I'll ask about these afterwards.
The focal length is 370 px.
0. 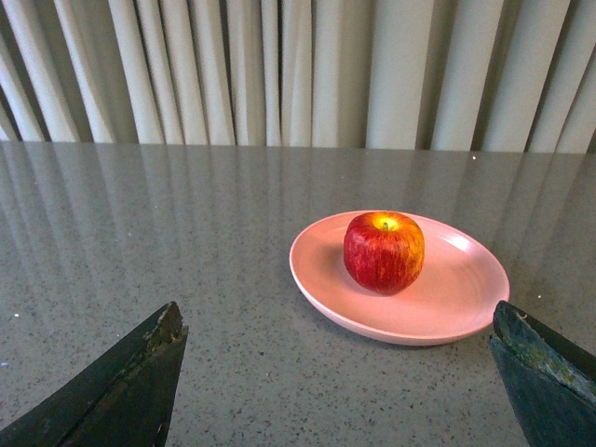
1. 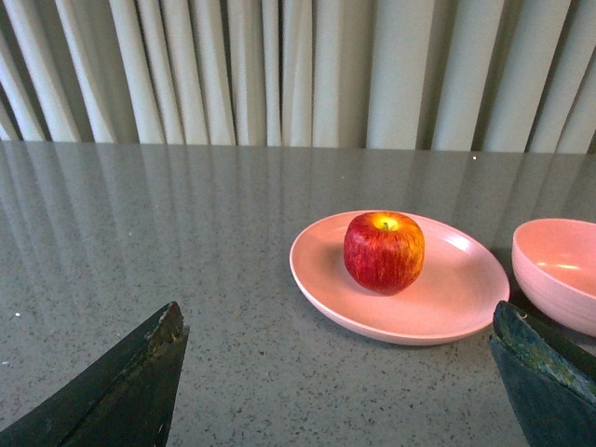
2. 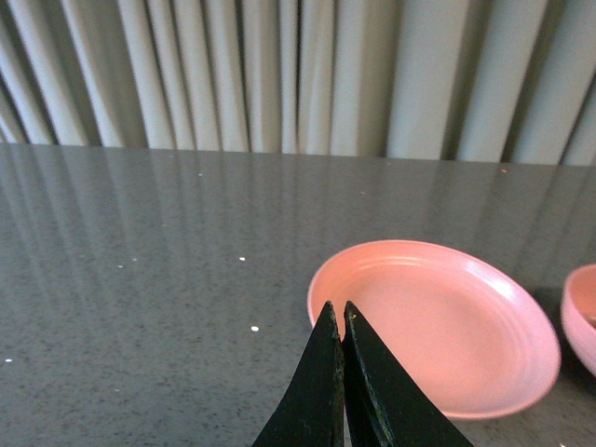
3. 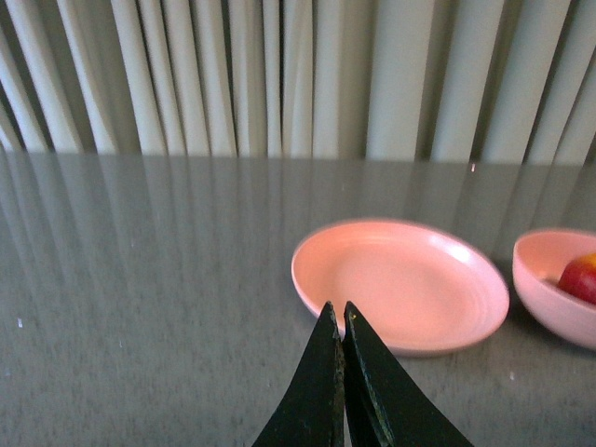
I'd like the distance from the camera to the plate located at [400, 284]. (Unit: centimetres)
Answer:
The plate located at [400, 284] sits 37.1 cm from the camera.
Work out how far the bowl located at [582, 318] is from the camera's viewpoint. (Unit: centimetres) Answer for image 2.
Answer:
In camera coordinates, the bowl located at [582, 318] has a depth of 26.4 cm.
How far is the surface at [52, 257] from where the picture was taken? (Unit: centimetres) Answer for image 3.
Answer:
The estimated depth of the surface at [52, 257] from the camera is 40.9 cm.
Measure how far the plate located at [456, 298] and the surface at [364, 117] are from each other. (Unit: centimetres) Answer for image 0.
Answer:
Taking depth into account, the plate located at [456, 298] and the surface at [364, 117] are 48.7 cm apart.
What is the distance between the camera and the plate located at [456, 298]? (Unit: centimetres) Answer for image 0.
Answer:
The camera sees the plate located at [456, 298] at a depth of 33.0 cm.
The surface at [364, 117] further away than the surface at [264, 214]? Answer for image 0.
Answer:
yes
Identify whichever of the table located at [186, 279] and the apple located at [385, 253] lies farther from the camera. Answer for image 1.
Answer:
From the camera's viewpoint, the farther of the table located at [186, 279] and the apple located at [385, 253] is the table.
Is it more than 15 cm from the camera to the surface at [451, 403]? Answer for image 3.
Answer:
yes
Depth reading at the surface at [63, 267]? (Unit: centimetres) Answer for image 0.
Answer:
The depth of the surface at [63, 267] is 37.4 cm.
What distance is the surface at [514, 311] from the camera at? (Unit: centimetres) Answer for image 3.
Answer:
The distance from the camera to the surface at [514, 311] is 34.4 cm.
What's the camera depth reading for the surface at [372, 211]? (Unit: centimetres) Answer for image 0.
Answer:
The surface at [372, 211] lies at roughly 33.9 cm from the camera.
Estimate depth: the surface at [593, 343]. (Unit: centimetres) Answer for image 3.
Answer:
Measured from the camera, the surface at [593, 343] is 27.8 cm away.
